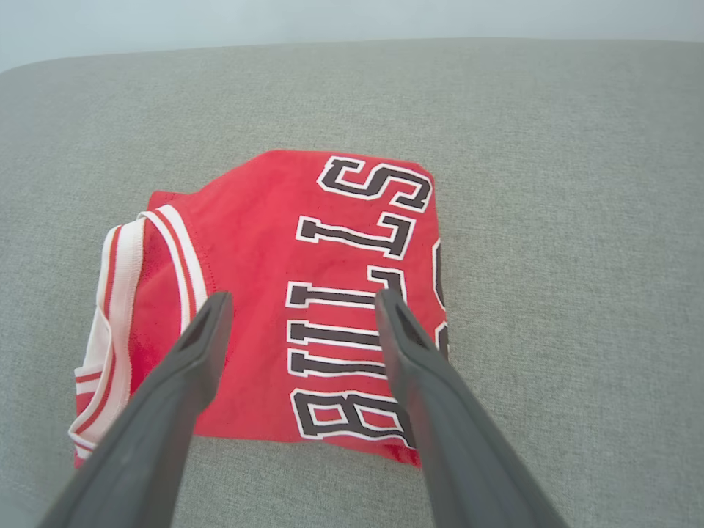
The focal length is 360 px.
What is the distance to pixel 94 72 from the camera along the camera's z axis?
0.43 meters

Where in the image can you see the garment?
(287, 293)

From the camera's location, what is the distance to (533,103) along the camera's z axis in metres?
0.31

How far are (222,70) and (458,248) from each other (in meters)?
0.33

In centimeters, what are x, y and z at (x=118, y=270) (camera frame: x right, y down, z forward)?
(-14.1, 0.3, 20.3)

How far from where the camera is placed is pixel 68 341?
0.23 metres

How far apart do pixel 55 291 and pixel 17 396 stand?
0.264ft

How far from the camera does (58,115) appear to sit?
0.38m

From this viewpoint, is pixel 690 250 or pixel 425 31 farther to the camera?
pixel 425 31

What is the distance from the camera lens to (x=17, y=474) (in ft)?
0.64

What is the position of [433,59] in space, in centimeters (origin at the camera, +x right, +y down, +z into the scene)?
(7.7, -19.6, 36.6)

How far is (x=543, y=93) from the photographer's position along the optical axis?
32.1cm

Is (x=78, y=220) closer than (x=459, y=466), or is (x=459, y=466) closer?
(x=459, y=466)

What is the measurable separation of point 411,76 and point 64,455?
408 millimetres

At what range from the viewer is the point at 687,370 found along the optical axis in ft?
0.65

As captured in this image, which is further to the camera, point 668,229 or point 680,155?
point 680,155

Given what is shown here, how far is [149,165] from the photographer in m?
0.31

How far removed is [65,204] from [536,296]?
1.235ft
